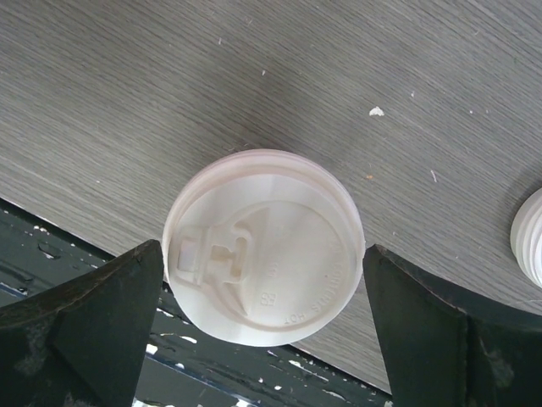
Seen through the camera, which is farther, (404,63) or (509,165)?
(509,165)

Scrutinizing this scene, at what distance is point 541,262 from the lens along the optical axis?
249mm

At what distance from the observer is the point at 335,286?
0.156 m

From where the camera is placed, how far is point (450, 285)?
10.0 centimetres

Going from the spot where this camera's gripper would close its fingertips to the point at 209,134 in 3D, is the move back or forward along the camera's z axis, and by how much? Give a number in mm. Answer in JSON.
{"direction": "forward", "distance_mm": 108}

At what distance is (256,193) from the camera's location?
14.5 cm

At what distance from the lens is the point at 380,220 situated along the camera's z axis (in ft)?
0.913

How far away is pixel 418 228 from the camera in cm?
28.1

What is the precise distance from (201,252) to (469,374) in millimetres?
104

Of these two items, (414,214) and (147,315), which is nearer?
(147,315)

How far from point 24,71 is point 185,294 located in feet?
0.660

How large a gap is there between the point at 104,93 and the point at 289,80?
4.95 inches

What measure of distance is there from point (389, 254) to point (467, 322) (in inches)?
2.22

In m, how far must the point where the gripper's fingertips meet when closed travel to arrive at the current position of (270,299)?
0.023

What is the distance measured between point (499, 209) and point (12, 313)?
307 mm

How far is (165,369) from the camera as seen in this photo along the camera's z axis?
0.303m

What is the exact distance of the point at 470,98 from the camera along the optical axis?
0.842 ft

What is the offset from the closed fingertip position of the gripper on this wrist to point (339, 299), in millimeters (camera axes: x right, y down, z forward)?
(33, 22, 9)

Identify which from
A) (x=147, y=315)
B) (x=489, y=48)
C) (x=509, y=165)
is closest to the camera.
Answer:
(x=147, y=315)

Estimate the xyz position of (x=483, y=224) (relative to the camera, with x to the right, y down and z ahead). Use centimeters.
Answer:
(16.4, 1.6, 28.2)

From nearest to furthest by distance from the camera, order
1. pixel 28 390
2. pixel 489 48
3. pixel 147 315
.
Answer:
pixel 28 390
pixel 147 315
pixel 489 48

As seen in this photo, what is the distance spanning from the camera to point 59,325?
7.6cm

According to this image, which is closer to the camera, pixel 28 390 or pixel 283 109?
pixel 28 390

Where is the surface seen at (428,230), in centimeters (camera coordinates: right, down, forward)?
(12.2, 2.1, 28.2)

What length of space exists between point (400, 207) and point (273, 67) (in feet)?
0.452

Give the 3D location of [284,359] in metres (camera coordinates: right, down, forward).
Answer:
(0.011, 0.133, 0.308)

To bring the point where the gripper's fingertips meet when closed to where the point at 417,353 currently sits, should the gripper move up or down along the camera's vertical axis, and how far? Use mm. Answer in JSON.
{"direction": "down", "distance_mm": 20}
